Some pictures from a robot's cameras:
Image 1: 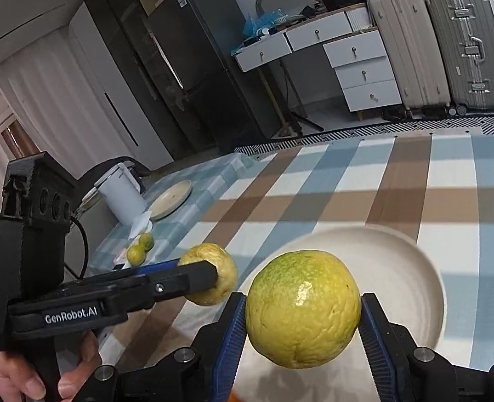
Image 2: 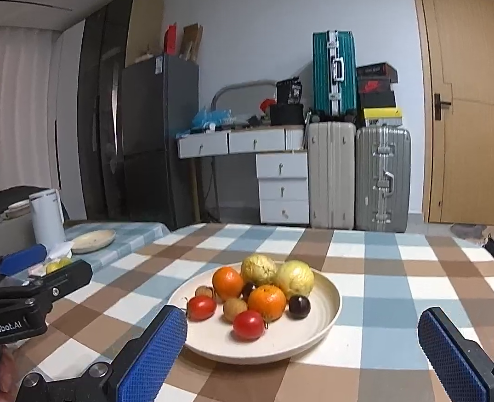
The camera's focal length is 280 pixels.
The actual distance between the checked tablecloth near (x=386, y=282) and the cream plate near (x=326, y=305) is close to 113 mm.
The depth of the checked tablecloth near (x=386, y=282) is 346 mm.
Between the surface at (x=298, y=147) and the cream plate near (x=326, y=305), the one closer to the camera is the cream plate near (x=326, y=305).
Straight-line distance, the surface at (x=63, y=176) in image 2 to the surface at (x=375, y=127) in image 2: 3291 mm.
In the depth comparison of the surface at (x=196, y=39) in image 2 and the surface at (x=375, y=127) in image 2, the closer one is the surface at (x=375, y=127) in image 2.
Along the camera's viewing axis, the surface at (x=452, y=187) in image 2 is 1842 mm out.
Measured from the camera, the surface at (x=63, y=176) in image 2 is 2892 mm away.
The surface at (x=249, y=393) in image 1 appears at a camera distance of 185 mm.
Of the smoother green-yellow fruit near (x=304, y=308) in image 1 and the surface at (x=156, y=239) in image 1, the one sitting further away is the surface at (x=156, y=239) in image 1.
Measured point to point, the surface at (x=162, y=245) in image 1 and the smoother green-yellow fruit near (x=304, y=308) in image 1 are 722 mm apart.
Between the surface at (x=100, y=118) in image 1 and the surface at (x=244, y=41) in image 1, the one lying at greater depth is the surface at (x=100, y=118) in image 1.
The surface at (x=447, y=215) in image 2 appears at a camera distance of 1895 mm.
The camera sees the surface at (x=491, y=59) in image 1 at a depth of 890 mm.
